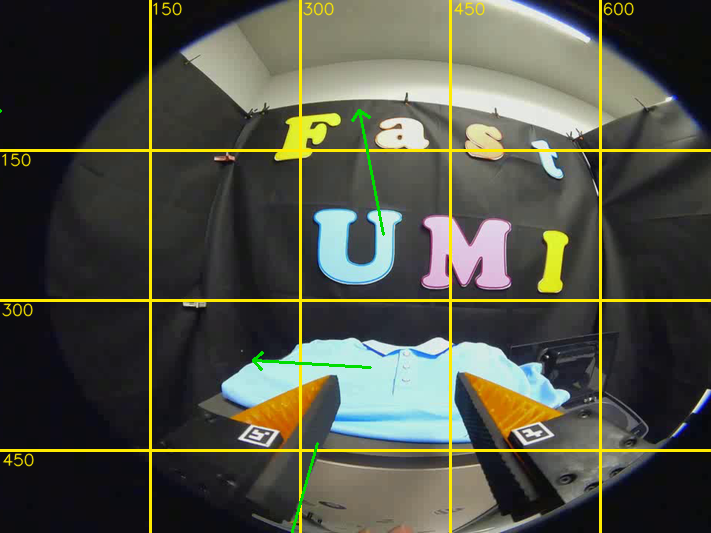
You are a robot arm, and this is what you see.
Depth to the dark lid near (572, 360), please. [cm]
The camera is 33.3 cm from the dark lid near (572, 360).
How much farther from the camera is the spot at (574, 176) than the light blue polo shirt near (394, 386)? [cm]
The spot at (574, 176) sits 52.2 cm further back.
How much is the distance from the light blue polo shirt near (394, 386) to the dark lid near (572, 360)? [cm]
Around 43.8 cm, point to point.
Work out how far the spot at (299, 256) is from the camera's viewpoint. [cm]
The camera is 90.8 cm from the spot at (299, 256).
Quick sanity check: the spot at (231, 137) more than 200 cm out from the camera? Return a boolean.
false
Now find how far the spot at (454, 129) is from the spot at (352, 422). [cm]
Best guess: 122.4 cm.
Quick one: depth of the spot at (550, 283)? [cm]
76.0 cm, roughly.
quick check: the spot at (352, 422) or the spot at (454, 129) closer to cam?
The nearer one is the spot at (352, 422).
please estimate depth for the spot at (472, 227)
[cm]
83.4 cm or so.
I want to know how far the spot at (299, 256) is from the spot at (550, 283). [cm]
~102.6 cm
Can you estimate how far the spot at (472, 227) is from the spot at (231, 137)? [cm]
Roughly 123.7 cm in a straight line.
